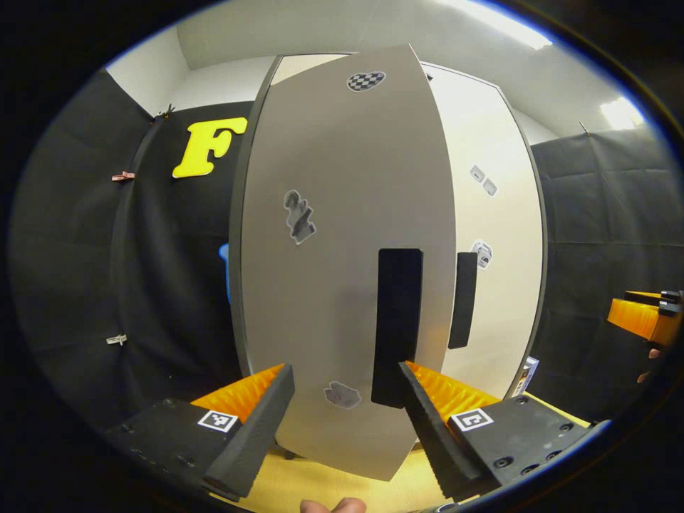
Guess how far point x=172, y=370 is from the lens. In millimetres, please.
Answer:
632 mm.
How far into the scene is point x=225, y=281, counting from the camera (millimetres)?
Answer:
751 mm.
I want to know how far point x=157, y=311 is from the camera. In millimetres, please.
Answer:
641 mm.
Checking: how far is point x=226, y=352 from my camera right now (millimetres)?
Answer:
742 mm.
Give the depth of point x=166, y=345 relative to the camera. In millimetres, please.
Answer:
642 mm.
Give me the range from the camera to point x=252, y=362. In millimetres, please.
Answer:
273 mm.
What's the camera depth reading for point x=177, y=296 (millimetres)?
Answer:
684 mm.
